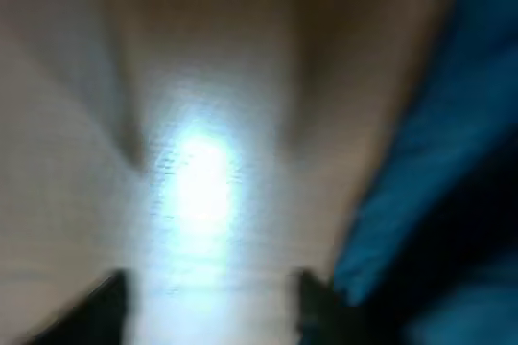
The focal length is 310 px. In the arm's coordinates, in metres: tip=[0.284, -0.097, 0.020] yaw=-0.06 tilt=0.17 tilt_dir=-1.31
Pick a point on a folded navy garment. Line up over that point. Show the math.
Folded navy garment: pixel (441, 182)
Where the gripper would land: (207, 212)
Offset right in the image ≈ 0.088 m
Offset up in the image ≈ 0.013 m
Image right, in the arm's axes = (cos(yaw), sin(yaw)) = (cos(-0.06), sin(-0.06)) = (0.998, -0.060)
Image up, in the arm's axes = (-sin(yaw), cos(yaw)) = (0.060, 0.998)
Move = offset right × image right + offset up × image up = 0.088 × (0.998, -0.060) + 0.013 × (0.060, 0.998) = (0.089, 0.008) m
Goal = tip + move = (0.284, -0.097) + (0.089, 0.008) = (0.373, -0.089) m
Distance to move = √(0.089² + 0.008²) = 0.089 m
Lined up before the move (within 0.02 m)? 0.089 ≥ 0.02, so no
